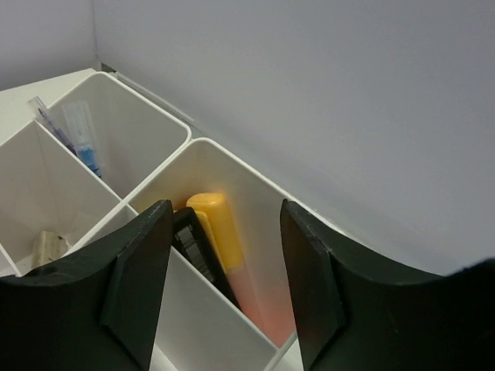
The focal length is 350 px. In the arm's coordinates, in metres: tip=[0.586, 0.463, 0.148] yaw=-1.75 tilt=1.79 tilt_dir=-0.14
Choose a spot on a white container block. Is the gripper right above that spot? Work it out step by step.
White container block: at (30, 187)
Going straight down, the gripper lands at: (213, 263)
Offset right in the image ~ -0.124 m
Offset up in the image ~ 0.065 m
Image right, in the arm's axes = (cos(yaw), sin(yaw)) = (cos(-1.75), sin(-1.75)) = (-0.178, -0.984)
Image up, in the arm's axes = (-sin(yaw), cos(yaw)) = (0.984, -0.178)
Move = offset right * image right + offset up * image up = -0.124 * (-0.178, -0.984) + 0.065 * (0.984, -0.178) = (0.086, 0.110) m
Target = tip + move = (0.586, 0.463) + (0.086, 0.110) = (0.672, 0.573) m
Distance to move = sqrt(0.086**2 + 0.110**2) = 0.140 m
Lined up (within 0.02 m)? 0.140 >= 0.02, so no
